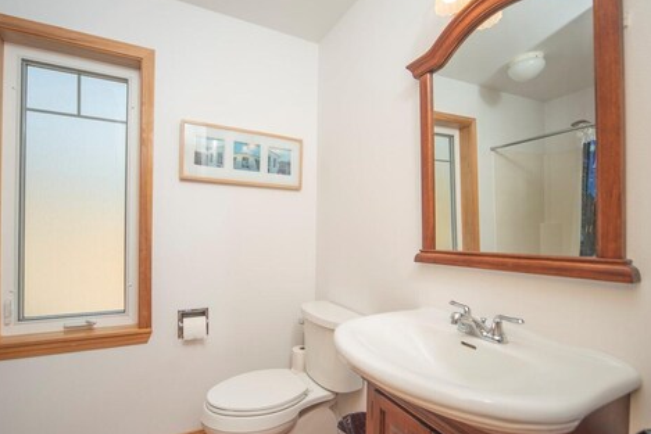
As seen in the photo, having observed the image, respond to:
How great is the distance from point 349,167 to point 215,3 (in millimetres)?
1139

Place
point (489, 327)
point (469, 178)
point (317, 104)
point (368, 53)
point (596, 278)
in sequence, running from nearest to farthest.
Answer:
point (596, 278)
point (489, 327)
point (469, 178)
point (368, 53)
point (317, 104)

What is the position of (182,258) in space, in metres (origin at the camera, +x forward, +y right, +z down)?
(1.66, -0.79, 0.24)

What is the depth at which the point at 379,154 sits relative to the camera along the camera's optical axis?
1490 millimetres

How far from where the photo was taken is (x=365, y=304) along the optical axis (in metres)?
1.49

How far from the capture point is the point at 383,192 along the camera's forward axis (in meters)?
1.45

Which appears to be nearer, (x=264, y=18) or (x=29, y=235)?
(x=29, y=235)

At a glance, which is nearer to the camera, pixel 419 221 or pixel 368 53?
pixel 419 221

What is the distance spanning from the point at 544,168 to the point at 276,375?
143 cm

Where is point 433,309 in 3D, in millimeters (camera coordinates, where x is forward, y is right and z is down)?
(1120, 409, 358)

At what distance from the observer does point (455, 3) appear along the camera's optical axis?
1.09 metres

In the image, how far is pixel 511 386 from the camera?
0.68 m

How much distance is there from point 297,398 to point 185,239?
1017 millimetres

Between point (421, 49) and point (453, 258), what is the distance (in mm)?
853

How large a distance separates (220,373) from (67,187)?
1280mm

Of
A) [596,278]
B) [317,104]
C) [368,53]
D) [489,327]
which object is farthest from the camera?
[317,104]

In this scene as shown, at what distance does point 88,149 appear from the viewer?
5.36 feet

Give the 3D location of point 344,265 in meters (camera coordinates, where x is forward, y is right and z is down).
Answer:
(1.68, 0.11, 0.28)

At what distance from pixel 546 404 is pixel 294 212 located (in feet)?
5.30

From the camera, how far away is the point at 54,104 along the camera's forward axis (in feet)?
5.23

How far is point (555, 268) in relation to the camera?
30.9 inches

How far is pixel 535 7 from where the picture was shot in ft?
3.01

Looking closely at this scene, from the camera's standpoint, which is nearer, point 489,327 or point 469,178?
point 489,327
